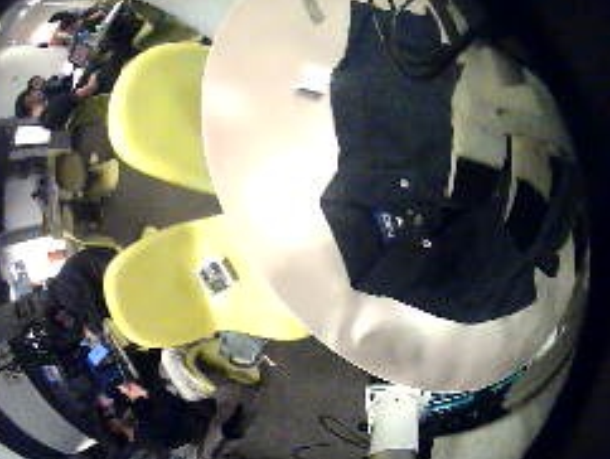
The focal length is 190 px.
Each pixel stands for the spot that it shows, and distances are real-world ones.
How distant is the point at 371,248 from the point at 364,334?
123mm

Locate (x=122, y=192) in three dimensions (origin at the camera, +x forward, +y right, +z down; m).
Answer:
(1.558, -2.114, -0.518)

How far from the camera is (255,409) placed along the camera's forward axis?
103.3 cm

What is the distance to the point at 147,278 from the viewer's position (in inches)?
19.70

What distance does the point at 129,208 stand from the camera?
1.533 m

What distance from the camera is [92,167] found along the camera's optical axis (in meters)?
1.314

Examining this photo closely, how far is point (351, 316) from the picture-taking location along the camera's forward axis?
0.244m

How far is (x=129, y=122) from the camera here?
267 mm

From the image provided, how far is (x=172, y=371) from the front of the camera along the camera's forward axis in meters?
0.768

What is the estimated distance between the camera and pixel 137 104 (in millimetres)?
275

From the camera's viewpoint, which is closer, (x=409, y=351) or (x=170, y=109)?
(x=409, y=351)

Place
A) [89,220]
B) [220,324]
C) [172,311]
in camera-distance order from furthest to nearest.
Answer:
[89,220] > [220,324] > [172,311]

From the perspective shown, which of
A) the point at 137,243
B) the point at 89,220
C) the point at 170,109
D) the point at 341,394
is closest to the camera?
the point at 170,109

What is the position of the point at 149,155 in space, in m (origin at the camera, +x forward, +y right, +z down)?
(0.305, -0.319, -0.174)

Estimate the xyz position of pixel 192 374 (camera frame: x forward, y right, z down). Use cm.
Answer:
(82.7, -65.6, 91.8)

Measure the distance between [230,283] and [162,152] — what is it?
0.510 metres

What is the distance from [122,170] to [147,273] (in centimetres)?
208.3

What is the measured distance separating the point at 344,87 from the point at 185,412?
147.6 cm

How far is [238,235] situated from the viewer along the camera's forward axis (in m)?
0.277

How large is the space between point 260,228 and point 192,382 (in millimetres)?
1229

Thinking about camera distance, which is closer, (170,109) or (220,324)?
(170,109)

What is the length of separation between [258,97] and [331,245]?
0.237 metres

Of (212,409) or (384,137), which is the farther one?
(212,409)
